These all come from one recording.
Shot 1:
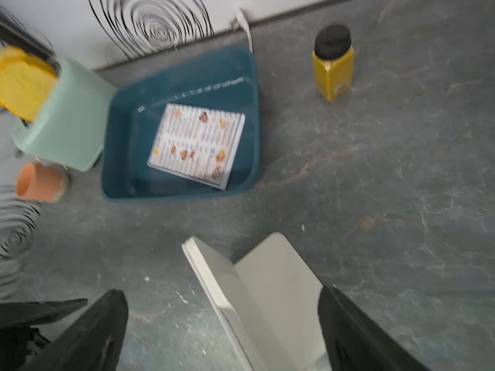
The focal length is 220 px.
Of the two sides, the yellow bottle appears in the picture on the right.
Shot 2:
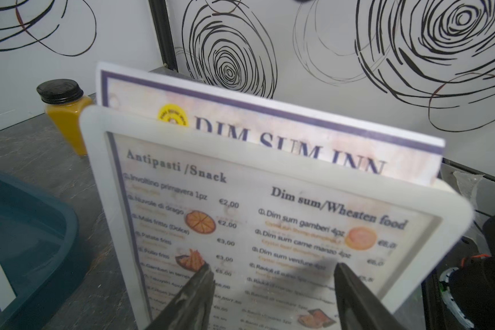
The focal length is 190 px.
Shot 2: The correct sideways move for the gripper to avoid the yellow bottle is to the right.
